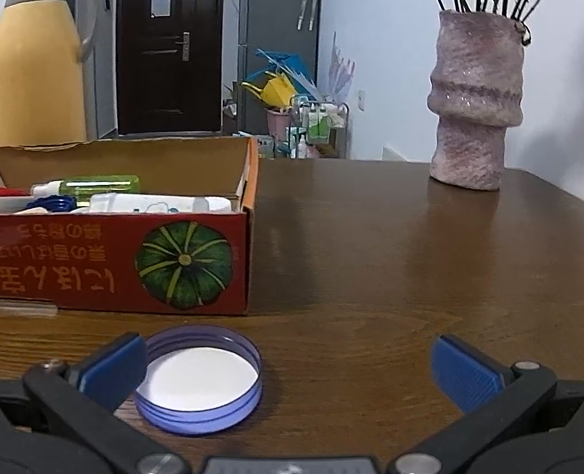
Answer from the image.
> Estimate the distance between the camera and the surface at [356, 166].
Roughly 63.8 cm.
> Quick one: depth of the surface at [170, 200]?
Estimated at 28.3 cm.
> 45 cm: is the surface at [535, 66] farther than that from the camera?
yes
